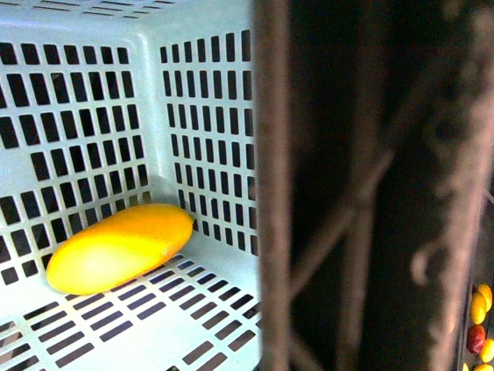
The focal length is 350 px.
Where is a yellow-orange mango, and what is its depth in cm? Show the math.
Pixel: (118, 247)
Opposite edges: (104, 218), (134, 278)
Apparent size = √((134 - 104)² + (278 - 218)²) = 67 px
True size ≈ 5.3 cm
Depth = focal length · true size / apparent size = 350 · 5.3 / 67 = 27.7 cm
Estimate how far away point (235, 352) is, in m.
0.243
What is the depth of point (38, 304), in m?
0.275
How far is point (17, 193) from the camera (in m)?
0.250
